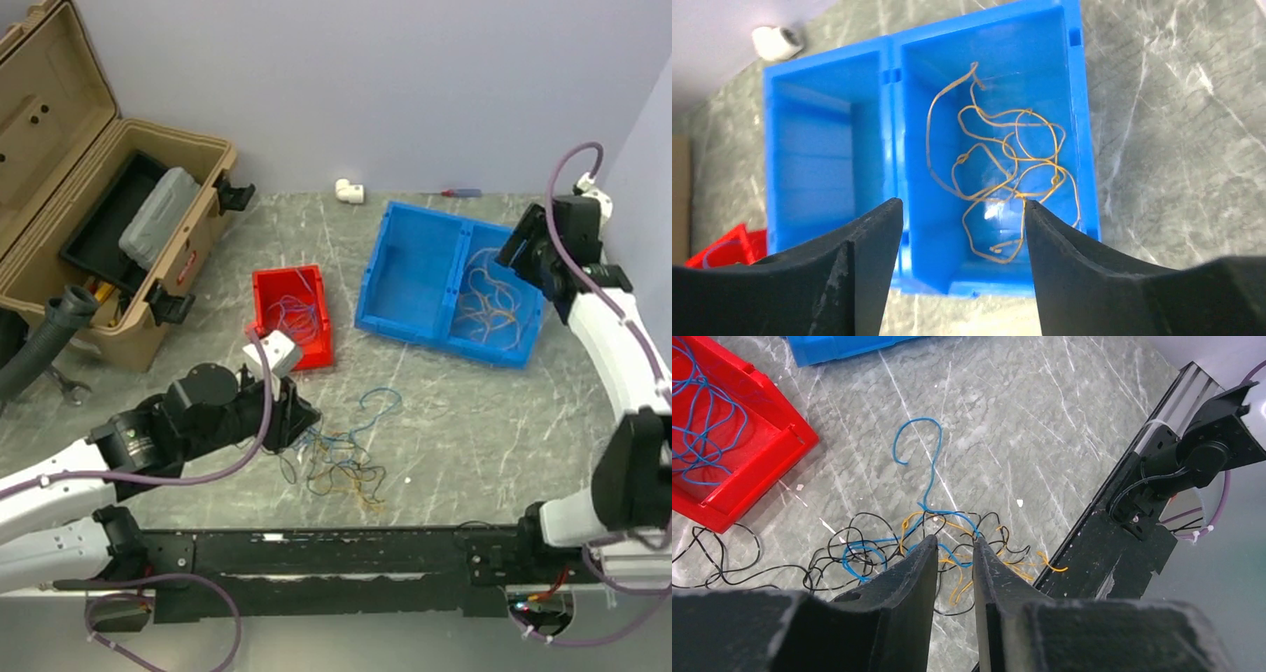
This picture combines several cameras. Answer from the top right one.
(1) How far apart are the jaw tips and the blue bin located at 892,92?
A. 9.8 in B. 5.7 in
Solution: B. 5.7 in
